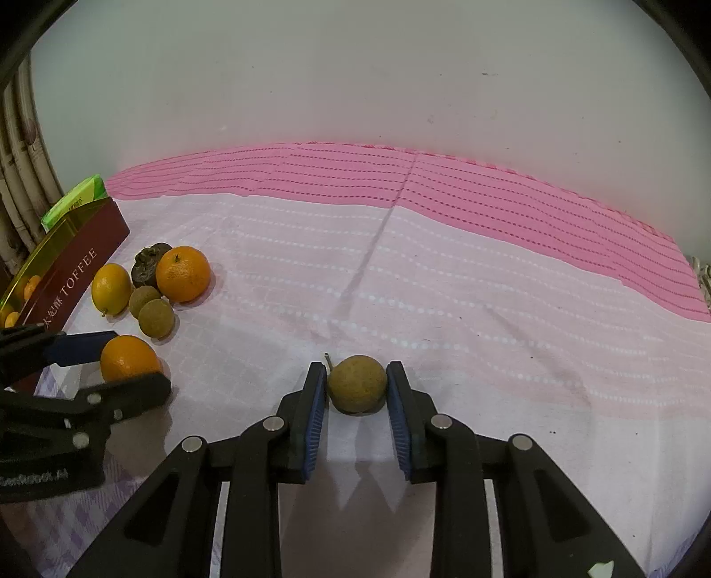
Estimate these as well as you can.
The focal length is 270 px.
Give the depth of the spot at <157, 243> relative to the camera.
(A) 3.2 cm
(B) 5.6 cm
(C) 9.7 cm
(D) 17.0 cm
(D)
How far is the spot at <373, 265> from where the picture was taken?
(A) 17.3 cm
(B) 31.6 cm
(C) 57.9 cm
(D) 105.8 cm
(A)
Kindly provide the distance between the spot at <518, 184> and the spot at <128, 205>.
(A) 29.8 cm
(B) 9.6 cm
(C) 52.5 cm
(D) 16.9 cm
(C)
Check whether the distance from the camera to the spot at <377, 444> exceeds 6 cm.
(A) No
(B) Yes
(B)
